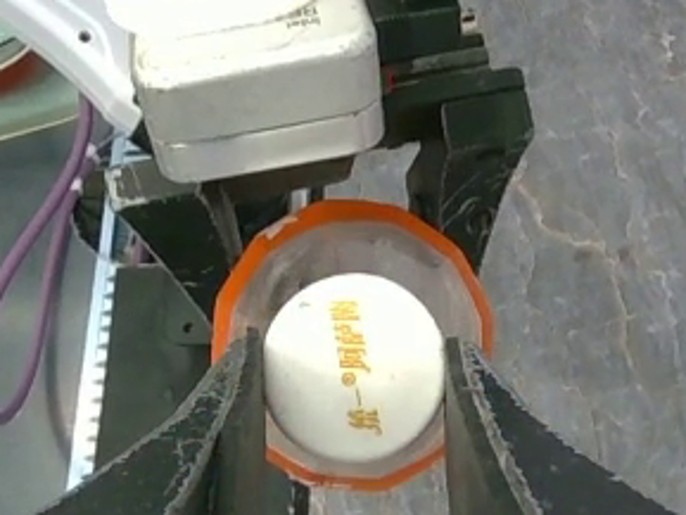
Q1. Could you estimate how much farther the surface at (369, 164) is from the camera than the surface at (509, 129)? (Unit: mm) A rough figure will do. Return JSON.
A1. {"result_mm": 372}

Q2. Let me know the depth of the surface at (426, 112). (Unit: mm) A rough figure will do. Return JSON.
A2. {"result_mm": 214}

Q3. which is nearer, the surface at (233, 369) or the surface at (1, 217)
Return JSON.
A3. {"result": "surface at (233, 369)"}

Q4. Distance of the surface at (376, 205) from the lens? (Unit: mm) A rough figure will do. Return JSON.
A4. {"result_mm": 205}

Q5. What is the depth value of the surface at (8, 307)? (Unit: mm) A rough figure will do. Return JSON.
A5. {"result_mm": 569}

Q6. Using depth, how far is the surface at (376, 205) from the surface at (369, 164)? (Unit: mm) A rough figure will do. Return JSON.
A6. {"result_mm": 384}

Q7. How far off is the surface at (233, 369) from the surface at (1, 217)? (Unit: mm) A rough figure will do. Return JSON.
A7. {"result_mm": 503}

